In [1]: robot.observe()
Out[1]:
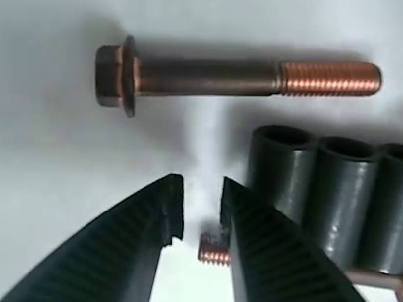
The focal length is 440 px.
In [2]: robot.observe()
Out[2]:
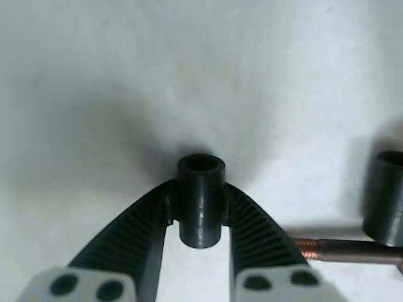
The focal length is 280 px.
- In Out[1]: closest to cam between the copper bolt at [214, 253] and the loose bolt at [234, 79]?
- the loose bolt
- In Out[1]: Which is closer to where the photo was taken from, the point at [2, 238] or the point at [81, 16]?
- the point at [81, 16]
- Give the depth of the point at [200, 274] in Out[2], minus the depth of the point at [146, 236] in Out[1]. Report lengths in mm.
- 67 millimetres
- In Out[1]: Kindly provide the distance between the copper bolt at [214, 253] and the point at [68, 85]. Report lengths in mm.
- roughly 68 millimetres
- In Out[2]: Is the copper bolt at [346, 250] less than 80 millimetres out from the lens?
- no
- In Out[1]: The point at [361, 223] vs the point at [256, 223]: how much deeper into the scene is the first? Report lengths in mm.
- roughly 21 millimetres
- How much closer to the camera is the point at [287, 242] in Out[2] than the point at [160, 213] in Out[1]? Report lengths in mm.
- 29 millimetres
